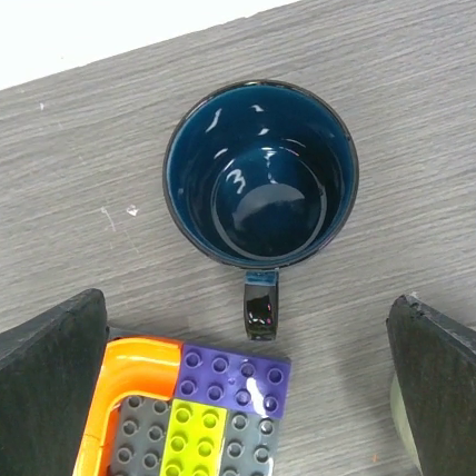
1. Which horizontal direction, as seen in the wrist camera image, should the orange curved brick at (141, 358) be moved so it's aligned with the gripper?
right
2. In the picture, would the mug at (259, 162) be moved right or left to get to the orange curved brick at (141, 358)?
left
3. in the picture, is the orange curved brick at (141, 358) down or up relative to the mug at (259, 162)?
down
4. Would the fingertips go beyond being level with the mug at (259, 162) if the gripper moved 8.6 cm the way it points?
no
